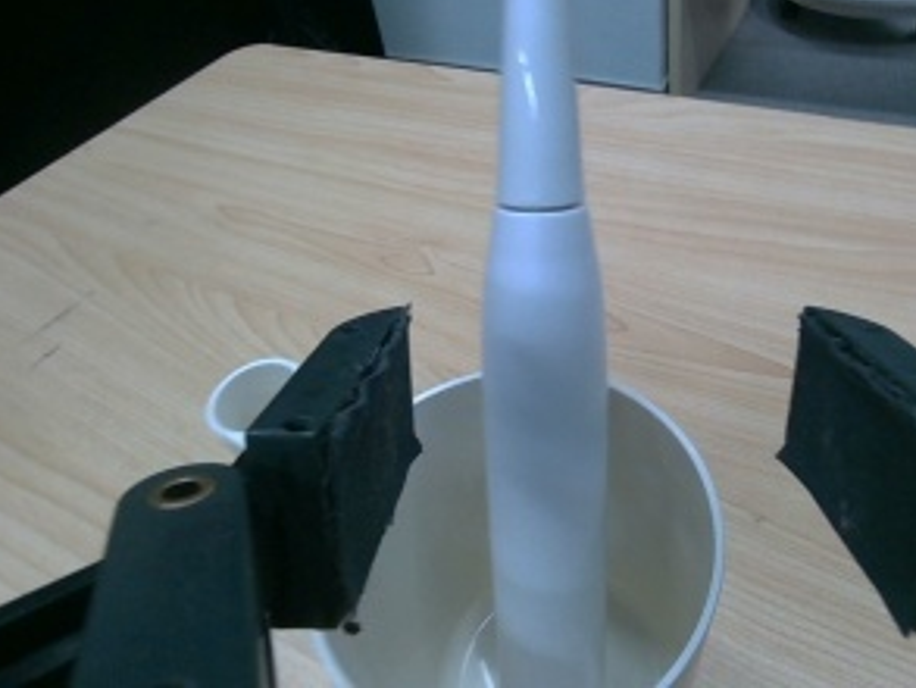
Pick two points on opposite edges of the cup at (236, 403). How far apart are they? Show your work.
True size ~ 2.0 cm
Edge pixels: (217, 433), (268, 358)
Apparent size = sqrt((268 - 217)**2 + (433 - 358)**2) = 91 px
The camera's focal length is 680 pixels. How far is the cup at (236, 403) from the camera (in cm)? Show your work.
Depth = focal length * true size / apparent size = 680 * 2.0 / 91 = 14.9 cm
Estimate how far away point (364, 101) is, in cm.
45.7
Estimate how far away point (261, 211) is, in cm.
38.0
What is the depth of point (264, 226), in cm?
36.8
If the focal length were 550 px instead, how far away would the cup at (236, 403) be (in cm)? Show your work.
Depth = focal length * true size / apparent size = 550 * 2.0 / 91 = 12.1 cm
